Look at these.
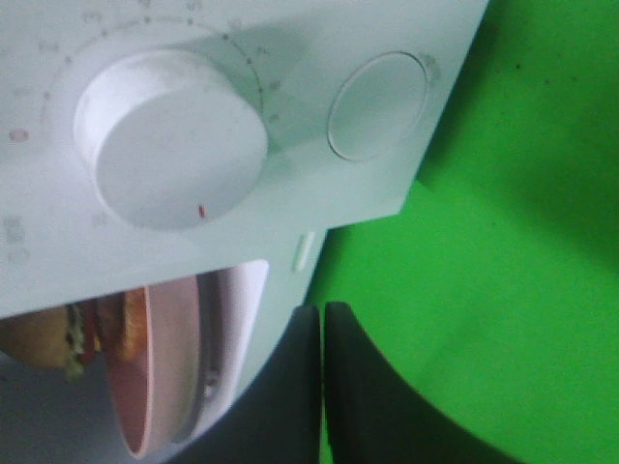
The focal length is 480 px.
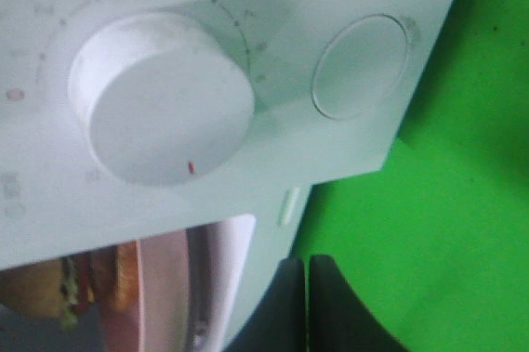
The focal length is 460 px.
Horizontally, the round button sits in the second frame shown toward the left.
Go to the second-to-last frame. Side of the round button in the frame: left.
